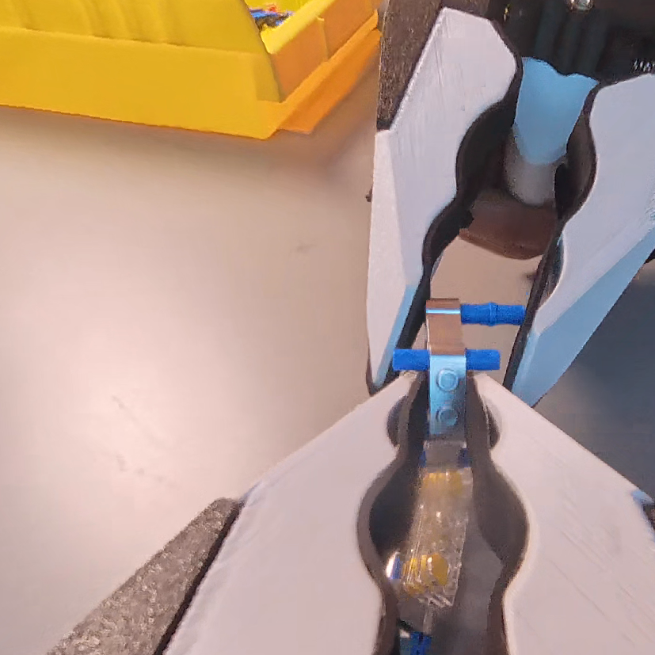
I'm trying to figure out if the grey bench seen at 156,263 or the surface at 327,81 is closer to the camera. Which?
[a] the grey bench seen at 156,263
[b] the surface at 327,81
[a] the grey bench seen at 156,263

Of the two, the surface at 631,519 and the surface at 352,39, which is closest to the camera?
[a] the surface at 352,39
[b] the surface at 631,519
[b] the surface at 631,519

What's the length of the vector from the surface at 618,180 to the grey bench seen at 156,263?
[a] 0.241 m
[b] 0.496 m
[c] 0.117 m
[a] 0.241 m

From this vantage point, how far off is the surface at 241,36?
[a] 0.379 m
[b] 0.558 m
[a] 0.379 m

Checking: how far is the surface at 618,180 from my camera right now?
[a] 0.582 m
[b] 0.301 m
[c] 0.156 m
[c] 0.156 m

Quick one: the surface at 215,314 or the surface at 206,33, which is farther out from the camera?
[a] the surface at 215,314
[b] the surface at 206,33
[b] the surface at 206,33

